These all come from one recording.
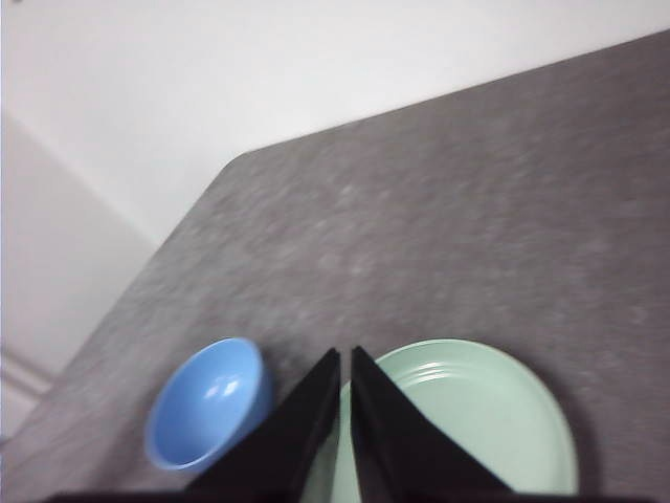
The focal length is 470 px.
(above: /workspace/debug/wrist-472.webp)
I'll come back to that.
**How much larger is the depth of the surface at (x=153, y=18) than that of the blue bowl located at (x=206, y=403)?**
33.0 centimetres

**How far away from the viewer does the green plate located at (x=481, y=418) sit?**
35.5 centimetres

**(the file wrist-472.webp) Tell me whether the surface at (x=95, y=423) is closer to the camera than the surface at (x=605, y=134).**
no

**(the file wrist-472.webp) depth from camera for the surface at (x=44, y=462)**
62.8 centimetres

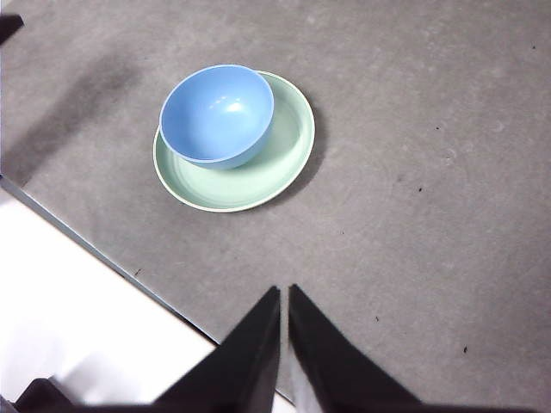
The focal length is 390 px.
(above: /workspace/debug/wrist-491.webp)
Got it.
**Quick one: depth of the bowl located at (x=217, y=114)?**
49.4 centimetres

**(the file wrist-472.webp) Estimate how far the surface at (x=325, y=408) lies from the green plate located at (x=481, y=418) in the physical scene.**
30.2 centimetres

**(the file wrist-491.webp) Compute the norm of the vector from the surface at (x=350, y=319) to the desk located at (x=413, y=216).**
12.9 centimetres

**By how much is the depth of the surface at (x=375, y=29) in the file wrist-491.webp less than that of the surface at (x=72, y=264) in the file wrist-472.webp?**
65.1 centimetres

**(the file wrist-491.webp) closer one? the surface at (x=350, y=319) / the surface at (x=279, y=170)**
the surface at (x=350, y=319)

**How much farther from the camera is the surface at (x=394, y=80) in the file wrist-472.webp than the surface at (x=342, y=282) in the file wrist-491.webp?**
36.3 centimetres

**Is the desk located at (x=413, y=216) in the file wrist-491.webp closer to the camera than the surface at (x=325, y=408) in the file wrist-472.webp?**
no

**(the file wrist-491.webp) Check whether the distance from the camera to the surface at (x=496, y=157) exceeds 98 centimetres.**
no

